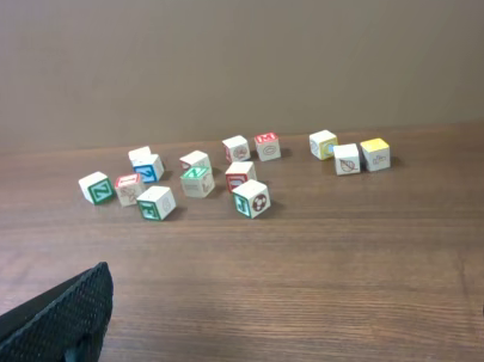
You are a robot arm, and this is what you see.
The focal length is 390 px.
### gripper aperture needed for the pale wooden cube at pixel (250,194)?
about 1.7 in

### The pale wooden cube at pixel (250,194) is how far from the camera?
about 17.4 in

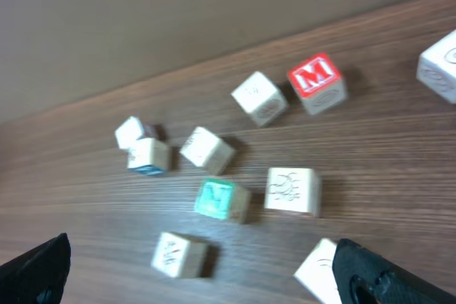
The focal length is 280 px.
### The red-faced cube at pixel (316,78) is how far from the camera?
about 8.3 in

